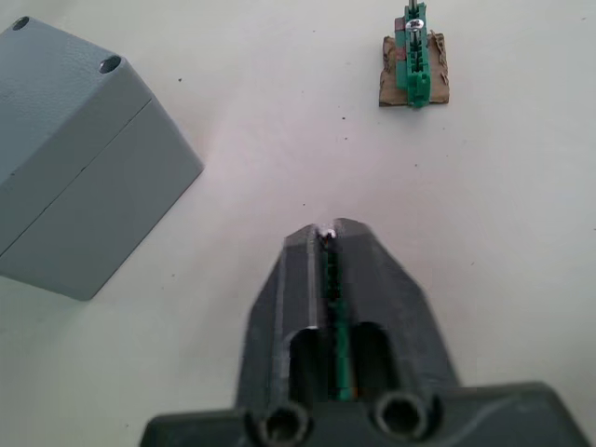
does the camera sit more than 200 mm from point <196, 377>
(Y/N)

N

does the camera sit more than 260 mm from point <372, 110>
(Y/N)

N

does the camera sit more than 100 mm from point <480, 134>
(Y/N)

Y

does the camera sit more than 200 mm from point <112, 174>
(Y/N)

N

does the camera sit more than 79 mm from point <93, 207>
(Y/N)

Y

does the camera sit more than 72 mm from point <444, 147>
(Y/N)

Y

